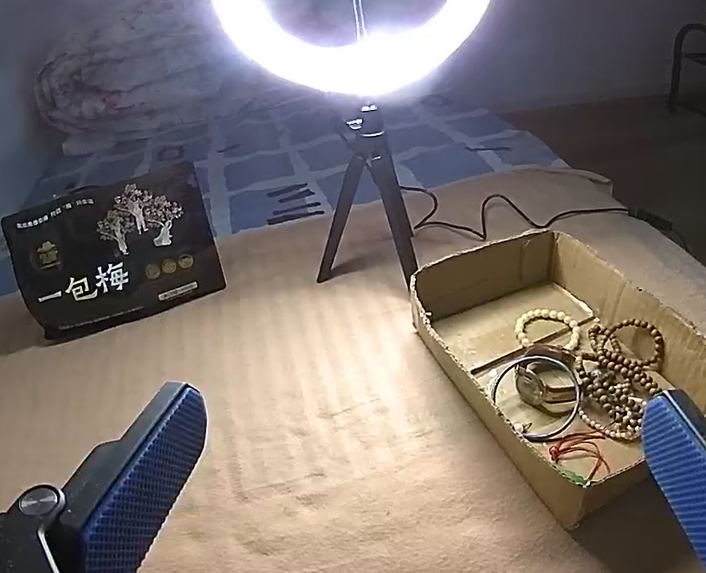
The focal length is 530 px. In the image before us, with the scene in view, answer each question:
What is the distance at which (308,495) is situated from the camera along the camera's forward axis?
0.38 m

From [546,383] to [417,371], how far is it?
0.370 ft

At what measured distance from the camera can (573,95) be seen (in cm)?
188.0

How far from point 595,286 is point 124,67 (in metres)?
1.06

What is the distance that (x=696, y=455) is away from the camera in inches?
3.27

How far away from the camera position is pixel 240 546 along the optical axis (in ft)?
1.13

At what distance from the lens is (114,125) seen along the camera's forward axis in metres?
1.11

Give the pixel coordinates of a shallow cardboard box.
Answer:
(444, 326)

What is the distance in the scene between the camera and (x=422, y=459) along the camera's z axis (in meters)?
0.39

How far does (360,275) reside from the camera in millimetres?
595

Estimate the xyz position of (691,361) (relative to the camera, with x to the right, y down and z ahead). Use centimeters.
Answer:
(26.9, 6.6, 36.4)

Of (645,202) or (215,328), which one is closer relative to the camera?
(215,328)

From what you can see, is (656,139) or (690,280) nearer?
(690,280)

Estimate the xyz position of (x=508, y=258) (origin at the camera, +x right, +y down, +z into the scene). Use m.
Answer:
(0.151, -0.027, 0.505)

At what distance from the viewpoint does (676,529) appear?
11.47 inches

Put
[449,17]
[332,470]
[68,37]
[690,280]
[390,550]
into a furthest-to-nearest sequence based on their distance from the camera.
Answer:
[68,37], [690,280], [449,17], [332,470], [390,550]

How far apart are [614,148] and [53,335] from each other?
1634 millimetres

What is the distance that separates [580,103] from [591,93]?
0.07 meters
